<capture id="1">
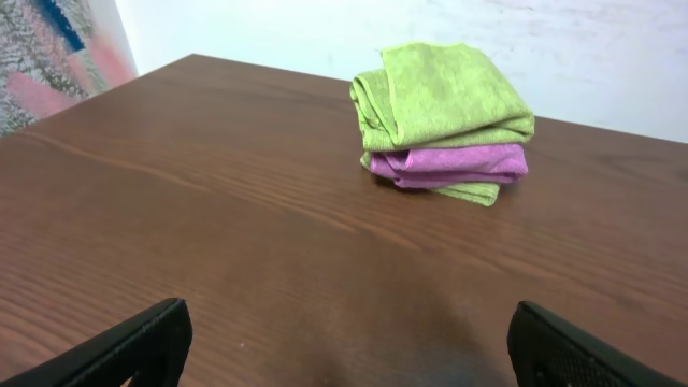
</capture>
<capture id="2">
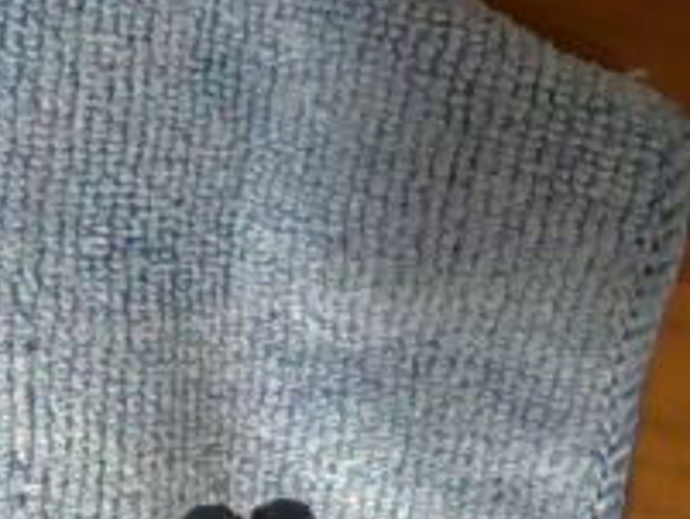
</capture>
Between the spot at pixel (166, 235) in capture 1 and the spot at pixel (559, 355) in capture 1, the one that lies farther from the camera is the spot at pixel (166, 235) in capture 1.
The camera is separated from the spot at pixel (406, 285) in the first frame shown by 28.7 cm.
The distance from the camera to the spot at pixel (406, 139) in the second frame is 11.6 cm.
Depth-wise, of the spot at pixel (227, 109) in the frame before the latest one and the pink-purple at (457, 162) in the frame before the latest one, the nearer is the pink-purple at (457, 162) in the frame before the latest one.
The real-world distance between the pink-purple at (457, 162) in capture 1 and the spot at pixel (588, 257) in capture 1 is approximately 14.9 cm.
